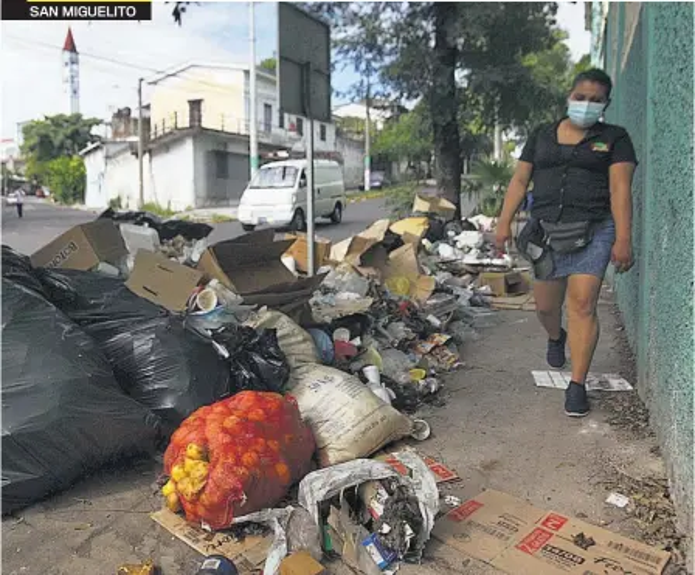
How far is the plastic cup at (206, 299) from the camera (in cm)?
365.6
